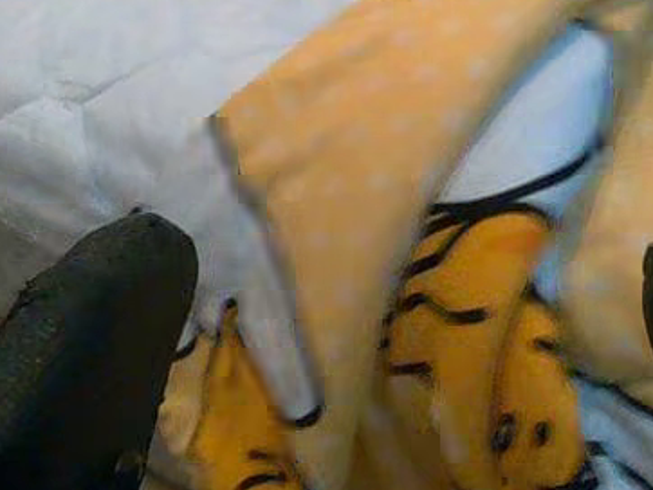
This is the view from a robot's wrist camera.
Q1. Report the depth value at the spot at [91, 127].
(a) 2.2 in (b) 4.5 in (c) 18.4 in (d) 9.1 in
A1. (c) 18.4 in

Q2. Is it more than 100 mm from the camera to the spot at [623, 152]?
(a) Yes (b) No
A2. (a) Yes

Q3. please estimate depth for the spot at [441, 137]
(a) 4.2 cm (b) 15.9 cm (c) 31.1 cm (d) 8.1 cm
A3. (c) 31.1 cm

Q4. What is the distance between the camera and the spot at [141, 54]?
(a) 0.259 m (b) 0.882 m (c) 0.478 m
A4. (c) 0.478 m

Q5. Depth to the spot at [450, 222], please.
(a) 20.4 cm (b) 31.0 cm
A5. (b) 31.0 cm

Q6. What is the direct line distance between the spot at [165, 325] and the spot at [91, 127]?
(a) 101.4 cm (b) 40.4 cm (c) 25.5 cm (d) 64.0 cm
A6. (b) 40.4 cm

